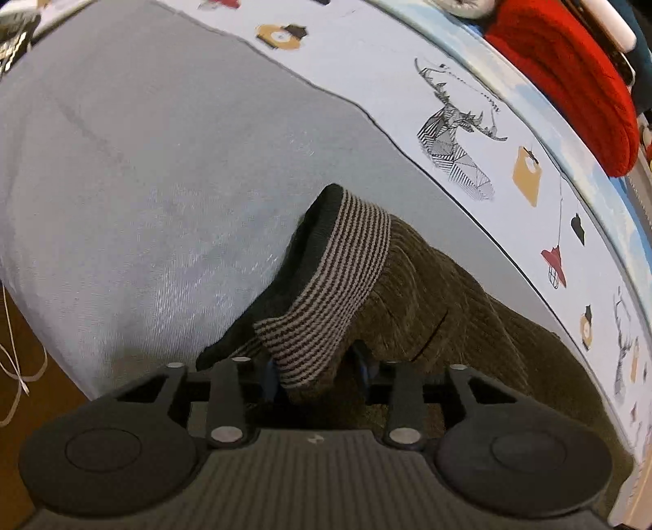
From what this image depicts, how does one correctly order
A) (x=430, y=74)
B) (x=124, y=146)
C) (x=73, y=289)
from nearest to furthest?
(x=73, y=289) → (x=124, y=146) → (x=430, y=74)

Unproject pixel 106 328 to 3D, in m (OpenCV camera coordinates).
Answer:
(-0.151, 0.039, 0.174)

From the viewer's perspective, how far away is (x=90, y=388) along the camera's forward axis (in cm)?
16.0

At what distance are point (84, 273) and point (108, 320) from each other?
42mm

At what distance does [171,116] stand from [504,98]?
553 millimetres

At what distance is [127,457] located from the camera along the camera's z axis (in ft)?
0.149

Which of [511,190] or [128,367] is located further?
[511,190]

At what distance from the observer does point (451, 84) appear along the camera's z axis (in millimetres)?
371

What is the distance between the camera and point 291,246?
0.731 ft

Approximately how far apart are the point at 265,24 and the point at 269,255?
31.8 cm

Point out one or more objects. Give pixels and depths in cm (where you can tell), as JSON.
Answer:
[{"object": "red knit", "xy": [571, 82]}, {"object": "patterned blanket", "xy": [468, 102], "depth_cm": 37.1}, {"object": "striped waistband", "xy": [326, 285]}]

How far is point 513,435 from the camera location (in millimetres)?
52

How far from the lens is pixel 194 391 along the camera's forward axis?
8.9cm

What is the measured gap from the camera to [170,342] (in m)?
0.187

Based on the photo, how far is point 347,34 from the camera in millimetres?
333

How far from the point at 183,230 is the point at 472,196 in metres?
0.302

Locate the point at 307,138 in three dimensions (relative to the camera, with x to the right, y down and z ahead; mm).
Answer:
(-11, -124, 261)

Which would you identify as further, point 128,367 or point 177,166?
point 177,166
